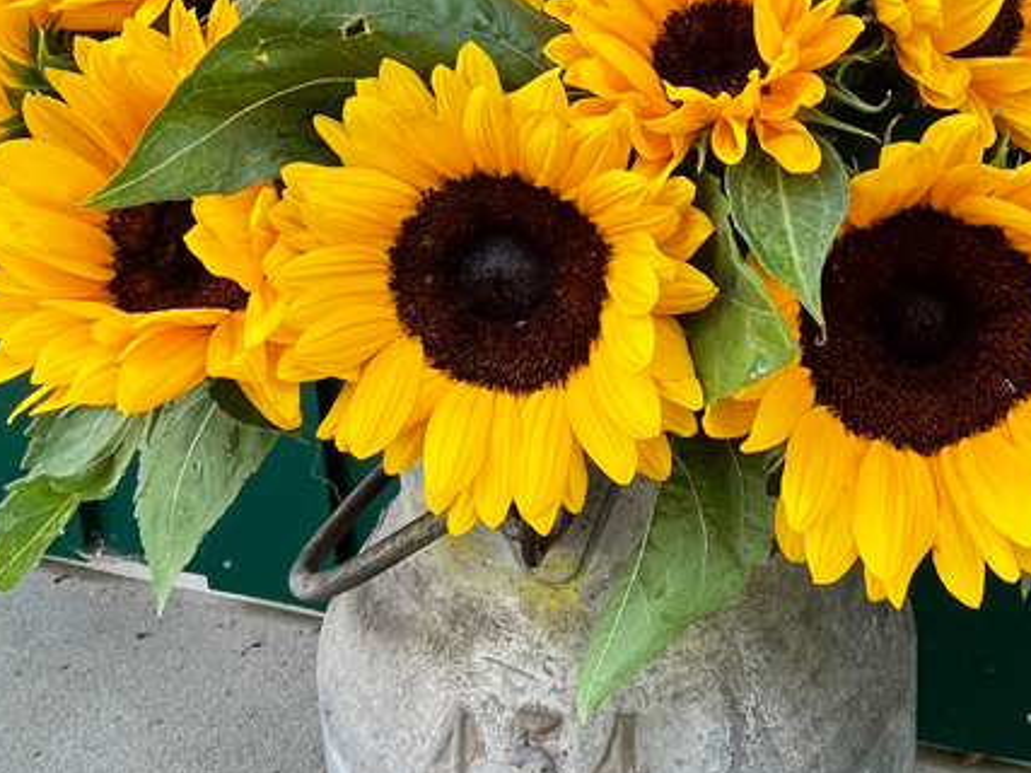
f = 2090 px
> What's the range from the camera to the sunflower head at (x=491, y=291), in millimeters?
approx. 628 mm
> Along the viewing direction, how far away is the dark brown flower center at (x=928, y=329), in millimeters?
approx. 629 mm
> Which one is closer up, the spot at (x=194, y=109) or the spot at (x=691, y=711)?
the spot at (x=194, y=109)
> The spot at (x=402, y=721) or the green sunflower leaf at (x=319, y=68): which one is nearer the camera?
the green sunflower leaf at (x=319, y=68)
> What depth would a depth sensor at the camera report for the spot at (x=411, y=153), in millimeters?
approx. 613 mm
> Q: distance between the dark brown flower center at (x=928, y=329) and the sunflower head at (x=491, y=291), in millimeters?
approx. 132 mm
